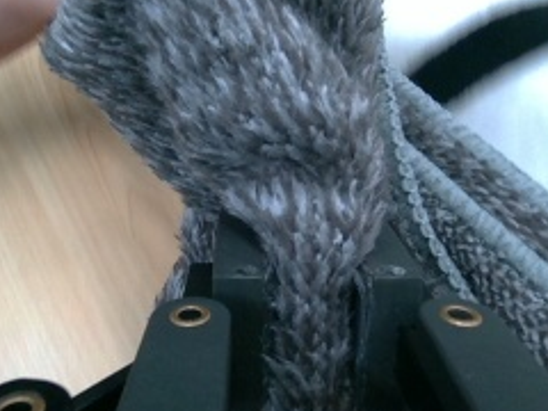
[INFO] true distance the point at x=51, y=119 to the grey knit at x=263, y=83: 27.3 cm
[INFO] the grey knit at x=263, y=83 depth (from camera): 8.1 cm
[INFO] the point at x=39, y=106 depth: 32.0 cm
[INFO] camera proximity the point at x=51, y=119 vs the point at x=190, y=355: The point at x=190, y=355
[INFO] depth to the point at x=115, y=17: 8.6 cm
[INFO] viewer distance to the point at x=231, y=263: 8.0 cm
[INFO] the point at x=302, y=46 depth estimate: 8.0 cm
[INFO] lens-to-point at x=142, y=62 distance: 8.8 cm
